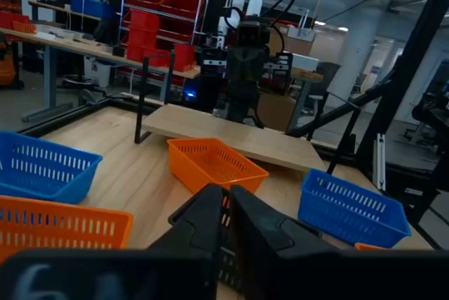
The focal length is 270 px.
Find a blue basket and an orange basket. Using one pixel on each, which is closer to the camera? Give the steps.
Blue basket: at (357, 215), depth ≈ 39.0 cm
Orange basket: at (231, 169), depth ≈ 51.4 cm
Comparison: 39.0 < 51.4
Answer: blue basket
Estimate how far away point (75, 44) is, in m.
2.379
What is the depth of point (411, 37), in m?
0.633
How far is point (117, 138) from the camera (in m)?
0.581
